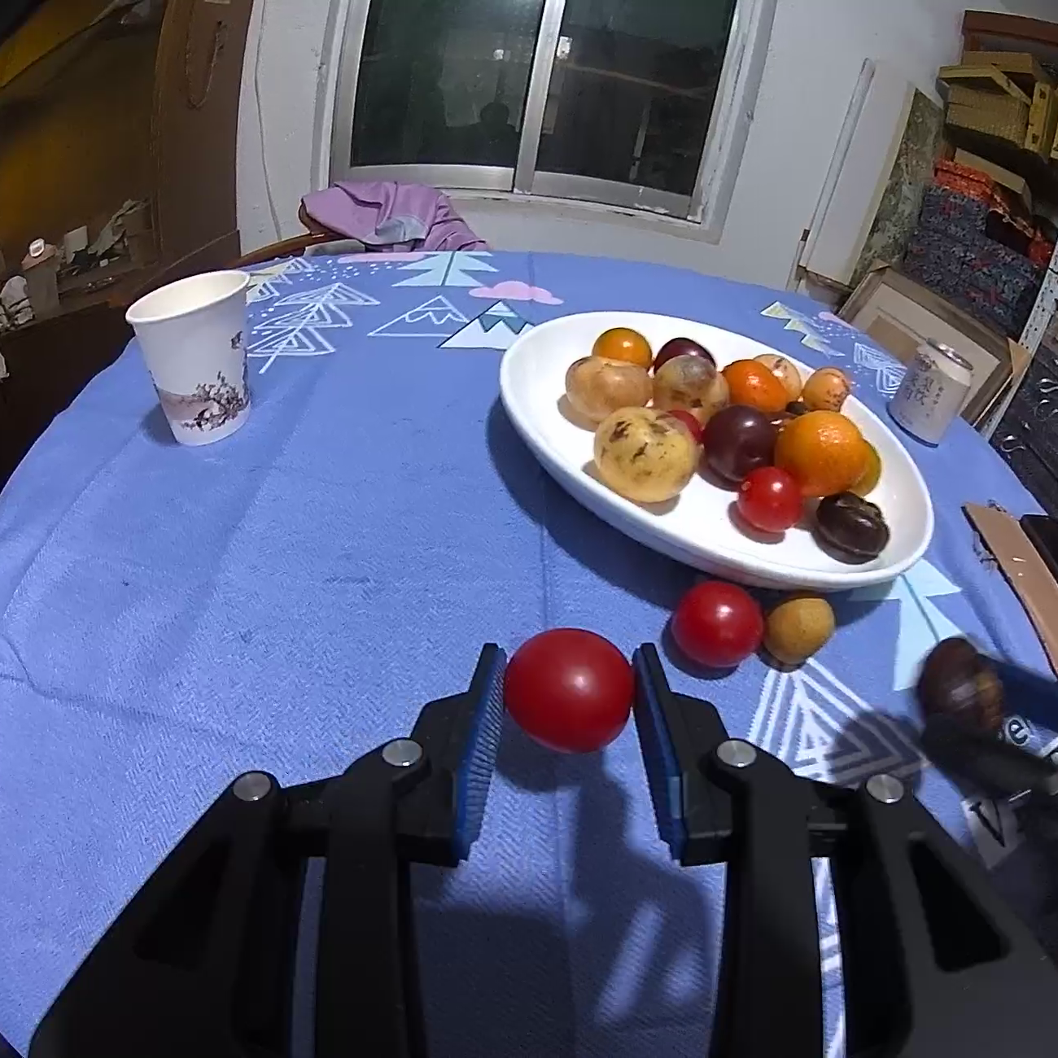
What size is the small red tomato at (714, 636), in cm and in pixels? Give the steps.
Actual size ≈ 3.2 cm
Opposite edges: (703, 669), (732, 584)
Size in the image = √((732 − 703)² + (669 − 584)²) = 90 px
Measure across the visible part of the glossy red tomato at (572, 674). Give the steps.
Actual size ≈ 3.0 cm
Opposite edges: (554, 750), (584, 630)
Size in the image = √((584 − 554)² + (750 − 630)²) = 124 px
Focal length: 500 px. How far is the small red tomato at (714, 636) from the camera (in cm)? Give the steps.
Distance from the camera = focal length × actual size ÷ size in the image = 500 × 3.2 ÷ 90 = 17.8 cm
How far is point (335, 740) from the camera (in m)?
0.135
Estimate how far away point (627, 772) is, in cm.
14.6
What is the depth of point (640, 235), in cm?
124.0
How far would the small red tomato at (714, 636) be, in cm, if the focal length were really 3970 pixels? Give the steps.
Distance from the camera = focal length × actual size ÷ size in the image = 3970 × 3.2 ÷ 90 = 141.2 cm
